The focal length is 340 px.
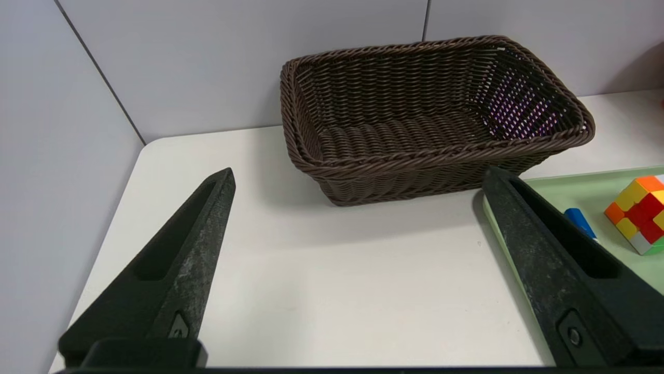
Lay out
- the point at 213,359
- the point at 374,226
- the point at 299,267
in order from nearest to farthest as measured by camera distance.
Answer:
1. the point at 213,359
2. the point at 299,267
3. the point at 374,226

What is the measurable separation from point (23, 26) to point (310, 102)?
28.9cm

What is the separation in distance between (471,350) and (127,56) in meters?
0.483

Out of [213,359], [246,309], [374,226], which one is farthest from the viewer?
[374,226]

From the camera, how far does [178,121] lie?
0.474m

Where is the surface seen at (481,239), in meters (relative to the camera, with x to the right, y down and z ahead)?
(0.160, 0.057, 0.350)

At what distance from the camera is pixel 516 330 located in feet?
0.952

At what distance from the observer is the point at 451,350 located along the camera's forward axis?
0.927ft

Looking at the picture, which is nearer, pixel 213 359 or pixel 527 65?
pixel 213 359

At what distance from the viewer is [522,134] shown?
396 mm

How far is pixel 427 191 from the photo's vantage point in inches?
14.94

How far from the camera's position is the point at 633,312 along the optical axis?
0.065 meters

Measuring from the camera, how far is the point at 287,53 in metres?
0.417

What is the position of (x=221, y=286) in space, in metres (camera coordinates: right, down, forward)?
(-0.107, 0.102, 0.333)

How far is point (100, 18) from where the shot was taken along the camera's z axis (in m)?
0.367

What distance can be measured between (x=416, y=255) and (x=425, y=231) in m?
0.031

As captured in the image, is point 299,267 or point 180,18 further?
point 180,18

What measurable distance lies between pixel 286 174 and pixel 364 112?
0.139 m

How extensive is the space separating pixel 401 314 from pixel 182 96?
37.9 cm

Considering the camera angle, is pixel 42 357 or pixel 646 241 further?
pixel 646 241

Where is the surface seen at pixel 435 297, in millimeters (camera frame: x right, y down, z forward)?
(100, 106, 313)

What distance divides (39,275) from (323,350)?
10.31 inches

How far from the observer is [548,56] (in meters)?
0.454
